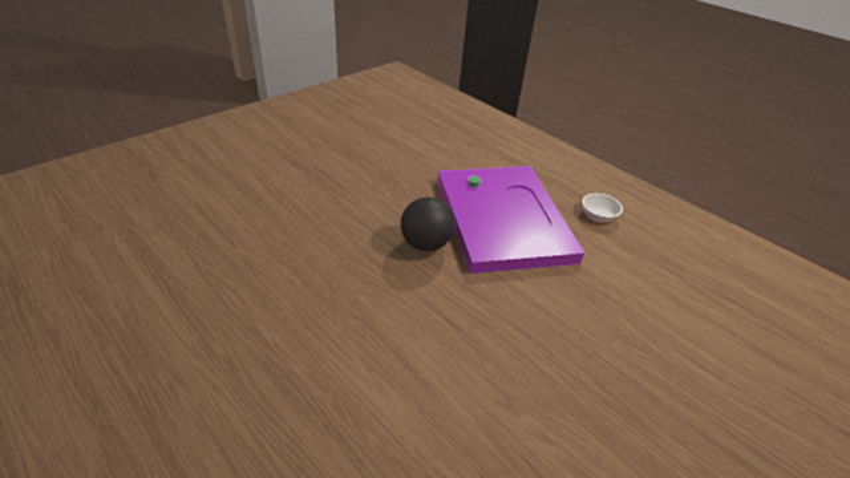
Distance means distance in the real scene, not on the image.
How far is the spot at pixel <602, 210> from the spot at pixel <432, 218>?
10.7 in

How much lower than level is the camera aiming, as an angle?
40 degrees

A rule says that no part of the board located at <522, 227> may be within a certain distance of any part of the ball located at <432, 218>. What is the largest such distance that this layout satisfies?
0.5 in

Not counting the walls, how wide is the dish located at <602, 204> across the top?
2.0 in

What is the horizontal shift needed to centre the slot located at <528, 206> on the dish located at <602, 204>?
4.2 in

